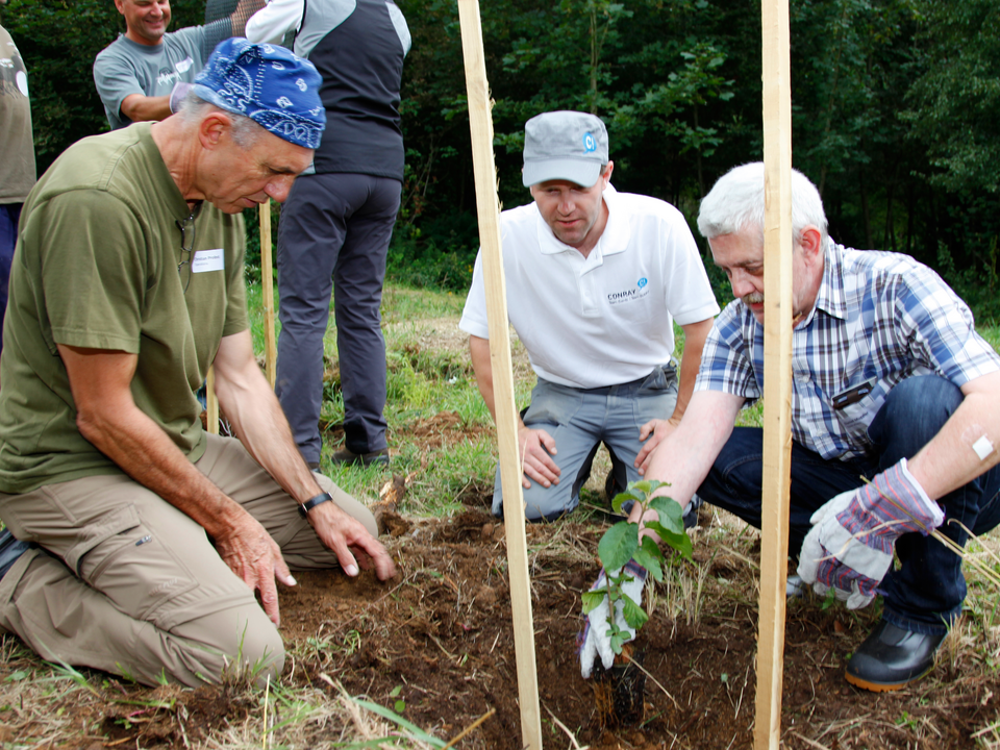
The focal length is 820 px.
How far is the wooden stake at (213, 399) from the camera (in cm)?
291.8
